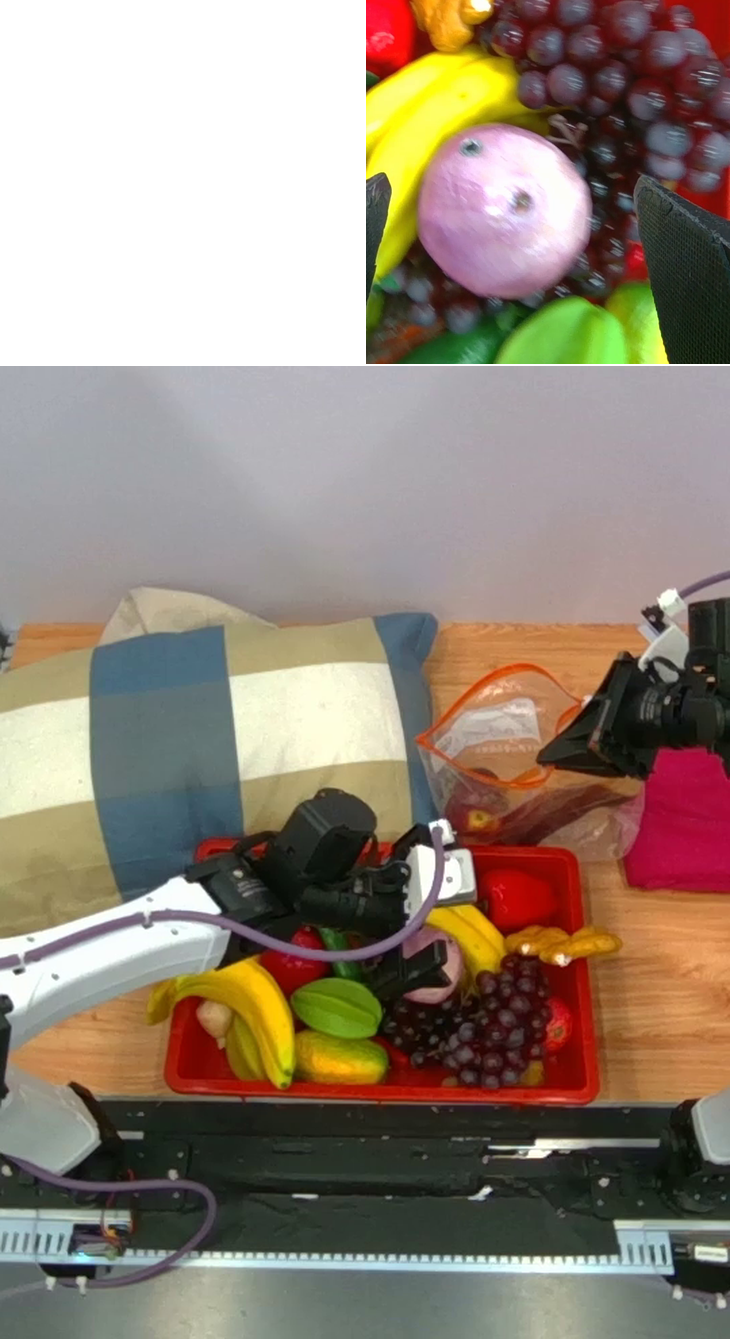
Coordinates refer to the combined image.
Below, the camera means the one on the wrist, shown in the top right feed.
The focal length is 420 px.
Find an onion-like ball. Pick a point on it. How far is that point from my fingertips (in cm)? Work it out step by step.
Where the fingertips would meet: pixel (511, 189), depth ≈ 14.9 cm
Onion-like ball: pixel (503, 209), depth ≈ 17.3 cm
Ahead = object depth - fingertip depth = 17.3 - 14.9 = 2.4 cm
Right of the fingertips ≈ -0.4 cm
Down from the fingertips ≈ 1.2 cm
Total distance = √(ahead² + right² + down²) = √(2.4² + (-0.4)² + 1.2²) = 2.7 cm
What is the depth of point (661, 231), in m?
0.124
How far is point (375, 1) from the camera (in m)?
0.255
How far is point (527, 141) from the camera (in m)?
0.192
